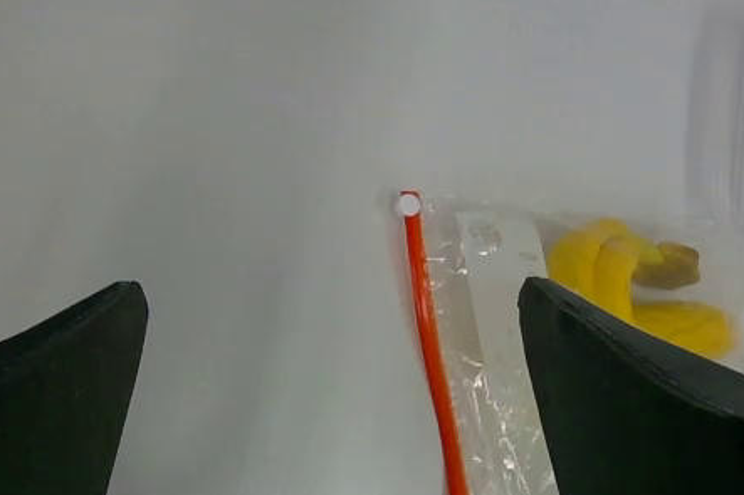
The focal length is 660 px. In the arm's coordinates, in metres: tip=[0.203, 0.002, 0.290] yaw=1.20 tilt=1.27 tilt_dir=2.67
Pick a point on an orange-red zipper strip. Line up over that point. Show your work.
Orange-red zipper strip: at (415, 245)
Where the gripper would land: (202, 408)
Offset right in the picture ≈ 0.138 m
Offset up in the picture ≈ 0.113 m
Picture right, in the arm's axes = (cos(yaw), sin(yaw)) = (cos(1.20), sin(1.20)) = (0.362, 0.932)
Picture up, in the arm's axes = (-sin(yaw), cos(yaw)) = (-0.932, 0.362)
Move = offset right × picture right + offset up × picture up = 0.138 × (0.362, 0.932) + 0.113 × (-0.932, 0.362) = (-0.055, 0.170) m
New position = tip + move = (0.203, 0.002) + (-0.055, 0.170) = (0.148, 0.172) m
Length of the move = √((-0.055)² + 0.170²) = 0.179 m
Lined up before moving (within 0.02 m)? 0.179 ≥ 0.02, so no
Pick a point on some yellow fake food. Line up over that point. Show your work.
Yellow fake food: at (598, 257)
Where the gripper would land: (202, 408)
Offset right in the picture ≈ 0.252 m
Offset up in the picture ≈ 0.100 m
Picture right, in the arm's axes = (cos(yaw), sin(yaw)) = (cos(1.20), sin(1.20)) = (0.362, 0.932)
Picture up, in the arm's axes = (-sin(yaw), cos(yaw)) = (-0.932, 0.362)
Move = offset right × picture right + offset up × picture up = 0.252 × (0.362, 0.932) + 0.100 × (-0.932, 0.362) = (-0.002, 0.271) m
New position = tip + move = (0.203, 0.002) + (-0.002, 0.271) = (0.201, 0.273) m
Length of the move = √((-0.002)² + 0.271²) = 0.271 m
Lined up before moving (within 0.02 m)? 0.271 ≥ 0.02, so no
